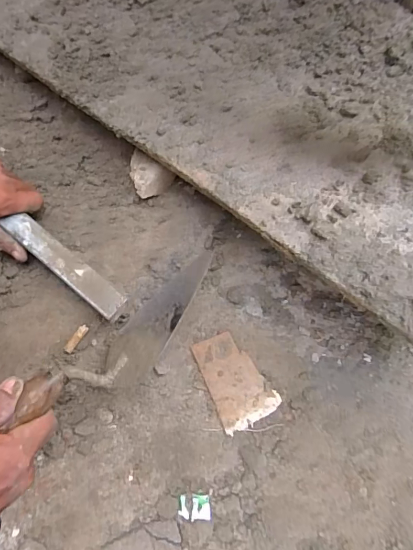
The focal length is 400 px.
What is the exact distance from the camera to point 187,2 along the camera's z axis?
18.83 inches

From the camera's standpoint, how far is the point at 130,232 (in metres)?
0.47

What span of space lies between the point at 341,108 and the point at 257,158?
12.4cm

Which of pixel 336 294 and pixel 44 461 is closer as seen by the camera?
pixel 44 461

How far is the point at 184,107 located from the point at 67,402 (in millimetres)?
350

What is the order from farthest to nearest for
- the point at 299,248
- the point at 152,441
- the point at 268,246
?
1. the point at 268,246
2. the point at 152,441
3. the point at 299,248

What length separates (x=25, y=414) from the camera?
0.34 metres

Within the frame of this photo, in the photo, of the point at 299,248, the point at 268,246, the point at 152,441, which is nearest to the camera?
the point at 299,248

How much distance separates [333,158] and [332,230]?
89 millimetres

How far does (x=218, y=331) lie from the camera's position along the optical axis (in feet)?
1.57

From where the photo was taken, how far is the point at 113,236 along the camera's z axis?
461mm

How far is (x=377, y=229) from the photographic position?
1.323 feet

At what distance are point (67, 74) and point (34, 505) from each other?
47.2 cm

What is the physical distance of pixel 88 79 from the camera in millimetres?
454

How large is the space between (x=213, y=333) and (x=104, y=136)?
0.30m

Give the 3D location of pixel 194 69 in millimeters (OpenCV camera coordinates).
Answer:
(-14, -249, 455)

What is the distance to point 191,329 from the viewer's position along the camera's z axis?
47.6 centimetres

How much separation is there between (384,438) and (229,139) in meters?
0.35

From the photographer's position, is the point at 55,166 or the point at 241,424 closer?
the point at 241,424

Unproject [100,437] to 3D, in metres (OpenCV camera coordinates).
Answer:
(-0.111, 0.164, 0.428)

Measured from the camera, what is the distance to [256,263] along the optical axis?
1.642 ft

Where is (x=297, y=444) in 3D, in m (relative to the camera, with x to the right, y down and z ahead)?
(0.090, 0.169, 0.457)

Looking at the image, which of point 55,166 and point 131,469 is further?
point 55,166
